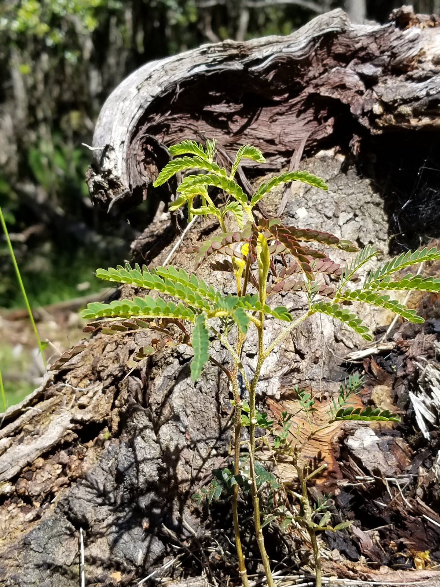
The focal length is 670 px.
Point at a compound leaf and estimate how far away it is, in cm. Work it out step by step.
Position in the image: (381, 303)
Edges: (344, 292), (422, 318)
Span in pixels = sqrt((422 - 344)^2 + (318 - 292)^2) = 82 px
True span ≈ 4.0 cm
Depth = focal length * true span / span in pixels = 670 * 4.0 / 82 = 32.7 cm
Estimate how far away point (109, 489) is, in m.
0.419
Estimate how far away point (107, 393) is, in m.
0.450
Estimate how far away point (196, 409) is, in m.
0.425
